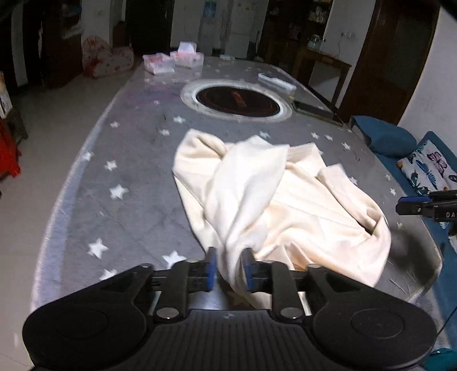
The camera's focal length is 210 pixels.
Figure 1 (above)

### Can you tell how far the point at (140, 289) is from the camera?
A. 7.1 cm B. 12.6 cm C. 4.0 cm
A

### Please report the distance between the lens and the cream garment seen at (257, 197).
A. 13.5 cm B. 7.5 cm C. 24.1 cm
C

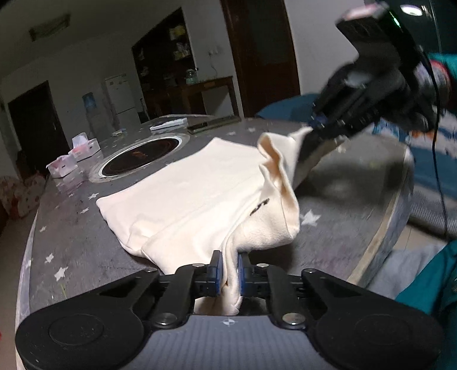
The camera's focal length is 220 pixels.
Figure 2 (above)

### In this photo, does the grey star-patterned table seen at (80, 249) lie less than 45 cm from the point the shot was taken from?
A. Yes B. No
A

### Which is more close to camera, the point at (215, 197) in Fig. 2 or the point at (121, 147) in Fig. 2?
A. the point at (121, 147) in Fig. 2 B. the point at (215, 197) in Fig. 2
B

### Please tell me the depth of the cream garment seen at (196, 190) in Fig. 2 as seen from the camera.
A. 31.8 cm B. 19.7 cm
A

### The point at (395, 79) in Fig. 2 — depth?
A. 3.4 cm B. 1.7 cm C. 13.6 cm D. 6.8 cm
C

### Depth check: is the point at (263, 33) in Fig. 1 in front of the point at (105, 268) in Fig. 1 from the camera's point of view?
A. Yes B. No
B

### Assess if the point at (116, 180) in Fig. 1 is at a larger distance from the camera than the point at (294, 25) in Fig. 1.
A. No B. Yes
A

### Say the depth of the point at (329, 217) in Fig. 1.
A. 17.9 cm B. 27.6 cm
B

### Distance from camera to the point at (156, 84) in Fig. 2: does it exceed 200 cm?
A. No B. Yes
B

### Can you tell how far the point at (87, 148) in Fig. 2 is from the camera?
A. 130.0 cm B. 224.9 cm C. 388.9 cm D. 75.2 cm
D

